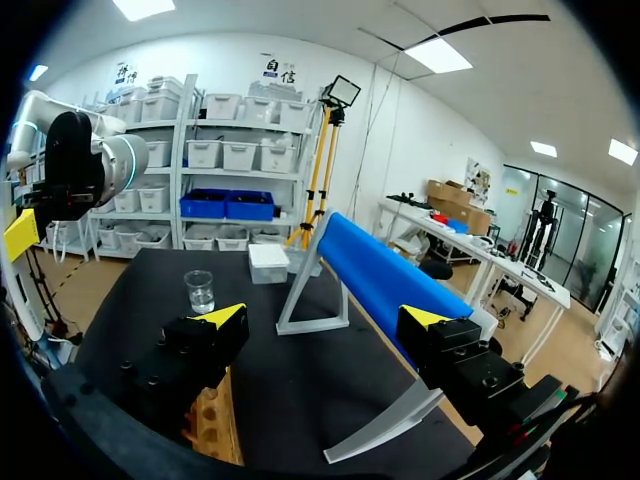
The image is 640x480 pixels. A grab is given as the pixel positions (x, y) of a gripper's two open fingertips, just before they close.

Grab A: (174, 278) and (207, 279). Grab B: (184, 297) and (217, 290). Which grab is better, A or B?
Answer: B

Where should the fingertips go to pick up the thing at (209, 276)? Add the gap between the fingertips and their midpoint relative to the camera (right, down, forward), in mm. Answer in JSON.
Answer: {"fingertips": [[182, 291], [217, 286]], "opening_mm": 87, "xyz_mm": [-277, 123, 400]}

